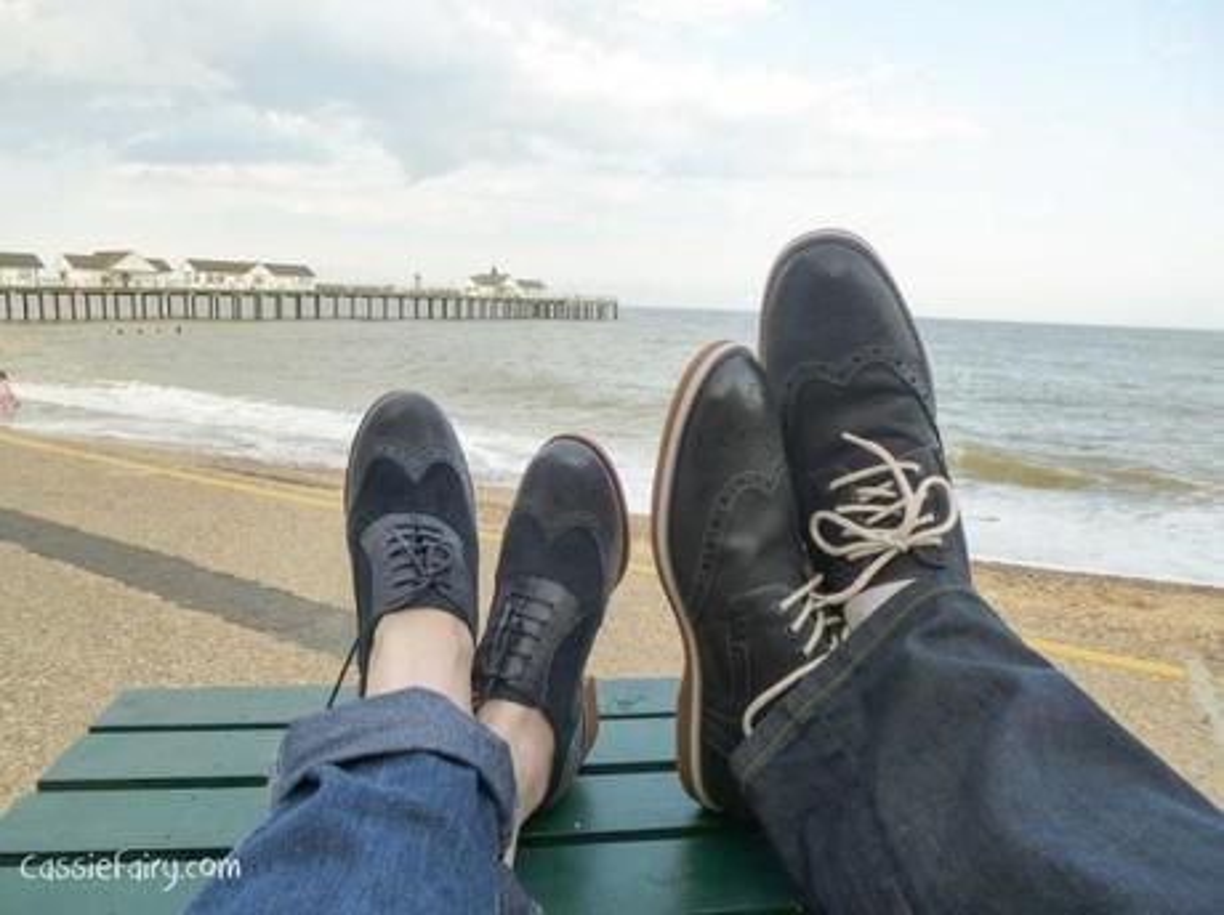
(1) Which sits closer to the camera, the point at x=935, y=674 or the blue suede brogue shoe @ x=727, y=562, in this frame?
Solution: the point at x=935, y=674
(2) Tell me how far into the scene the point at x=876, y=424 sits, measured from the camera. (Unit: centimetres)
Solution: 97.2 cm
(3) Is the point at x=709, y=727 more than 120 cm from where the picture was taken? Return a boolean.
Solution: false
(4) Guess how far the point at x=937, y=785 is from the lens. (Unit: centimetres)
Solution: 65.3 cm
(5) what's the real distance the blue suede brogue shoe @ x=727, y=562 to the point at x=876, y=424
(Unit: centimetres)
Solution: 18.2 cm
